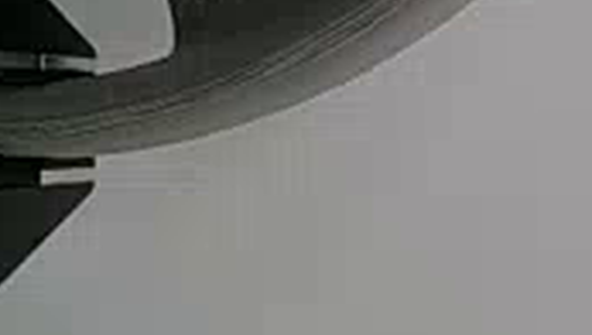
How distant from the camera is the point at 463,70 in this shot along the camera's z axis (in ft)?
0.711

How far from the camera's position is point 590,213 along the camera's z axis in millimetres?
209

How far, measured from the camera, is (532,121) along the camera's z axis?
0.698 ft

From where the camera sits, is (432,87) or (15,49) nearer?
(15,49)

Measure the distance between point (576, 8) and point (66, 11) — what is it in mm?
156

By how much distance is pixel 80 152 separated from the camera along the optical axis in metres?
0.126

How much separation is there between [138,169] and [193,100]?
0.382 feet

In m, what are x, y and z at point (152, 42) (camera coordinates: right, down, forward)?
(-0.043, -0.038, 0.230)

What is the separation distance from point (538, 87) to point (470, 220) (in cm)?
4.5

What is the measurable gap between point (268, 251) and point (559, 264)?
0.278 ft

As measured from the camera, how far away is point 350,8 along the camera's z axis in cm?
10.5

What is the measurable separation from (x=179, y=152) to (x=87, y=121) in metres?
0.105

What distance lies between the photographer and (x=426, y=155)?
0.216m

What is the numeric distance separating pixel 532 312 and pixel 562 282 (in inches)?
0.50

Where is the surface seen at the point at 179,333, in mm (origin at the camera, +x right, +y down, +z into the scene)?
(-32, 47, 222)

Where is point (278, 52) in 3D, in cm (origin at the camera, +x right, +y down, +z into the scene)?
(-0.2, -1.7, 10.9)

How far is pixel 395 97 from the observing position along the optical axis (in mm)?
219

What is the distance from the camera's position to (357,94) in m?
0.220

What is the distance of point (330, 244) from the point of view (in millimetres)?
218
